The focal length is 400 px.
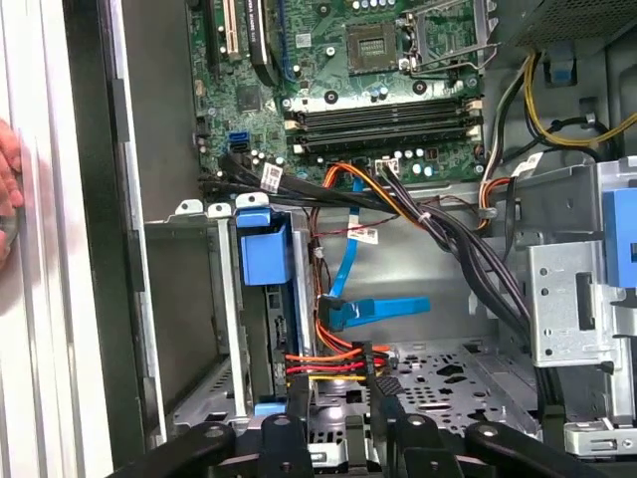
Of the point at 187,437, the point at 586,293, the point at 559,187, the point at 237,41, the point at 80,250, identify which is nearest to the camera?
the point at 187,437

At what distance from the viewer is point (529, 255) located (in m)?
0.19

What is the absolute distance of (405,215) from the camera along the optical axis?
0.28 metres

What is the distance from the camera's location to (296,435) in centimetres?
10.6

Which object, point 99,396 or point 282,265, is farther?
point 99,396

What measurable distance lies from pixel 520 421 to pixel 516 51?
0.27m

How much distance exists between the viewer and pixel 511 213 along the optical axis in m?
0.26

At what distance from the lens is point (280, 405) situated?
0.677 ft

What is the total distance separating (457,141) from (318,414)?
0.792 ft

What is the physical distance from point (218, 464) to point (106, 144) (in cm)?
16.1

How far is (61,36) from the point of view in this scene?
376mm

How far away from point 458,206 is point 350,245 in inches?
4.50

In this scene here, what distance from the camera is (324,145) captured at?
32.1cm

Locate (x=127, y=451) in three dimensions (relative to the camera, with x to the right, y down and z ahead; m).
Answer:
(-0.096, 0.106, 0.200)

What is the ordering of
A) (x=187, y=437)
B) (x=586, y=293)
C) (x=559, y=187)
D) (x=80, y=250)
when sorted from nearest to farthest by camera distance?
(x=187, y=437) → (x=586, y=293) → (x=559, y=187) → (x=80, y=250)

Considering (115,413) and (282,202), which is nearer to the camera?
(115,413)

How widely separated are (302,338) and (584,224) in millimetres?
160

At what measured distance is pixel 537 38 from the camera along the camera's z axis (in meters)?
0.28

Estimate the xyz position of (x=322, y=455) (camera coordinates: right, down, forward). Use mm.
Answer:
(3, 107, 197)

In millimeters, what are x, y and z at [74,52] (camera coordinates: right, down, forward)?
(-119, -94, 192)

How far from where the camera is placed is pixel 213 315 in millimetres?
361

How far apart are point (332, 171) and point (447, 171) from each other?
0.10 m

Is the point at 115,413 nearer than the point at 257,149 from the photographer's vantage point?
Yes
